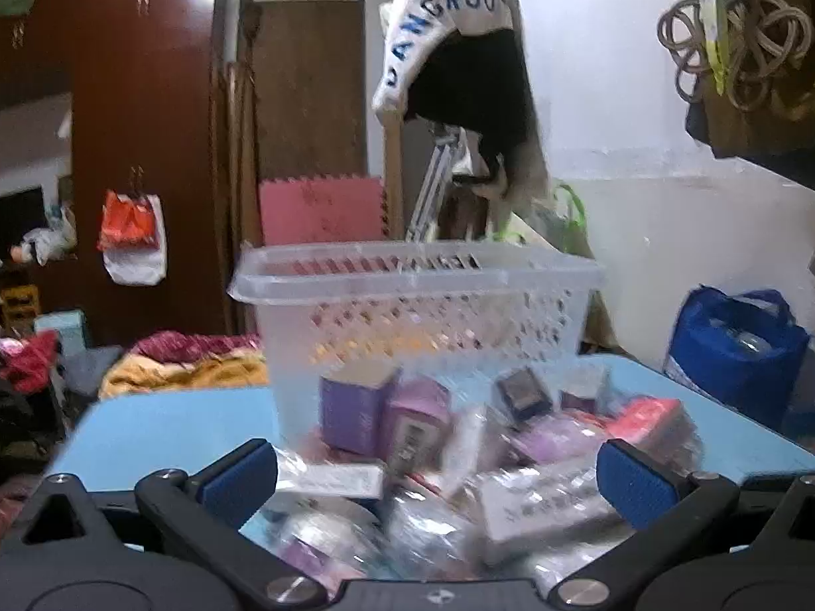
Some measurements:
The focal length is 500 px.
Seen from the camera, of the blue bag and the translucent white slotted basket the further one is the blue bag.
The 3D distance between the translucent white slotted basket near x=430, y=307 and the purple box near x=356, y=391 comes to 3.2 inches.
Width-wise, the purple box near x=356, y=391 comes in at 1.6 inches.
